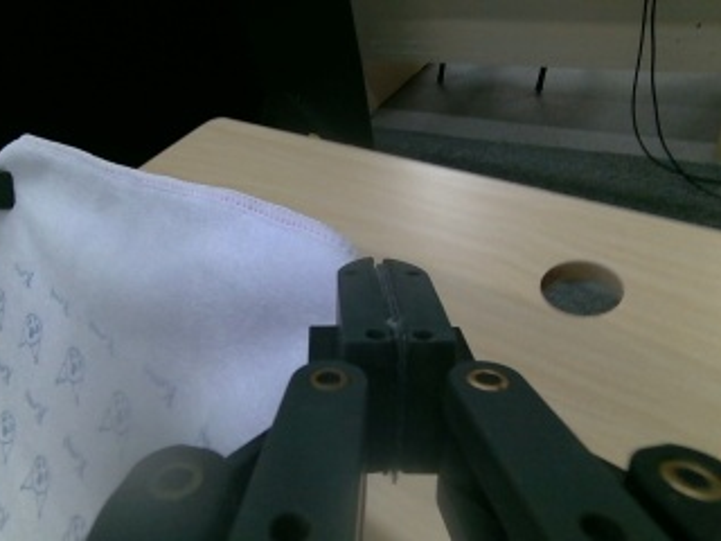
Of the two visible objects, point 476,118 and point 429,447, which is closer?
point 429,447

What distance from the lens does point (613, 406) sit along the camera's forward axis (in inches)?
10.58

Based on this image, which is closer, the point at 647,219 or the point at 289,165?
the point at 647,219

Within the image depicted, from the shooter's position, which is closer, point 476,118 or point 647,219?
point 647,219

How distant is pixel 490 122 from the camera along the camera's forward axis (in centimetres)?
176.3

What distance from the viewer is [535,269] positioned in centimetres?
34.9

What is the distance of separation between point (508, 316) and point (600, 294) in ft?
0.201

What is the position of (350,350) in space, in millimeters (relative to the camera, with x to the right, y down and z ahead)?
(-2, 13, 80)

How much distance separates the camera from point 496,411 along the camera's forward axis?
0.210ft

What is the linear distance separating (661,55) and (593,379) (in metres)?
1.287

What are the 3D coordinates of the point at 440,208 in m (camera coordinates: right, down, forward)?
(0.067, -0.053, 0.421)

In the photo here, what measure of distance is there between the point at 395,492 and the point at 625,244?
22.9 centimetres

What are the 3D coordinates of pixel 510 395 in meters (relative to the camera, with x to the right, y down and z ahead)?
(0.020, 0.017, 0.067)

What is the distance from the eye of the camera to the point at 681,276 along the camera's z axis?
1.042 ft

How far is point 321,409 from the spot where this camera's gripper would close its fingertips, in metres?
0.051

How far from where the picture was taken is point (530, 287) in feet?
1.108

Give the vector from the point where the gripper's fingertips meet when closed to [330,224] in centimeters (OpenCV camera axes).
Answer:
(-3.1, -4.8, 33.0)

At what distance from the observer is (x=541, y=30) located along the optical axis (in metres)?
1.425

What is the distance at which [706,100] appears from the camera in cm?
150.2

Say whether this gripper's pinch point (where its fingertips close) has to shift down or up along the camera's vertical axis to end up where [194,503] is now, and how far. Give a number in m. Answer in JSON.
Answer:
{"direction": "down", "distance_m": 0.018}

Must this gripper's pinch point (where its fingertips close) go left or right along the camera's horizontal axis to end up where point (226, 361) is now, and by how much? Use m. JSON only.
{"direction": "left", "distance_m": 0.049}

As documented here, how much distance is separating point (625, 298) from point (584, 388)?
0.073 meters

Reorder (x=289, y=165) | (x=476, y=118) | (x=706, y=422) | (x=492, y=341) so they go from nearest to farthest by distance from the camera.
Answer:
1. (x=706, y=422)
2. (x=492, y=341)
3. (x=289, y=165)
4. (x=476, y=118)

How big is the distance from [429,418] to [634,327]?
26.7 cm

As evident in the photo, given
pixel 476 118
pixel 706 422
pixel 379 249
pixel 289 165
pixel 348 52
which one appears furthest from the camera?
pixel 476 118

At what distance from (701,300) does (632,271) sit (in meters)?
0.041

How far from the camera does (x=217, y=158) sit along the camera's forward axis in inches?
23.24
